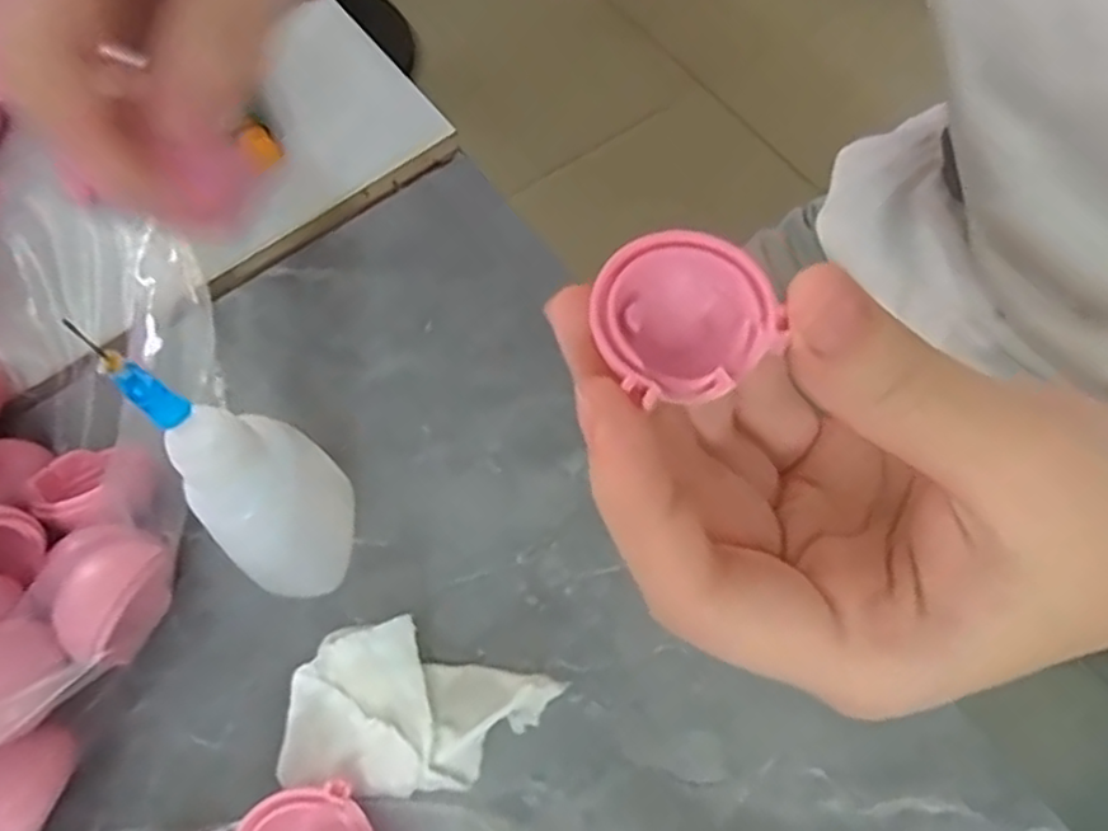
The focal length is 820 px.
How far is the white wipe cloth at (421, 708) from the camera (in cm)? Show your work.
Endpoints: (294, 671), (551, 701)
True span: about 5.8 cm
Span in the image = sqrt((551 - 294)^2 + (701 - 671)^2) = 259 px
Distance = focal length * true span / span in the image = 820 * 5.8 / 259 = 18.4 cm
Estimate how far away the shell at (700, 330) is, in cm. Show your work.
Endpoints: (589, 318), (786, 320)
True span: about 3.3 cm
Span in the image = sqrt((786 - 589)^2 + (320 - 318)^2) = 197 px
Distance = focal length * true span / span in the image = 820 * 3.3 / 197 = 13.7 cm
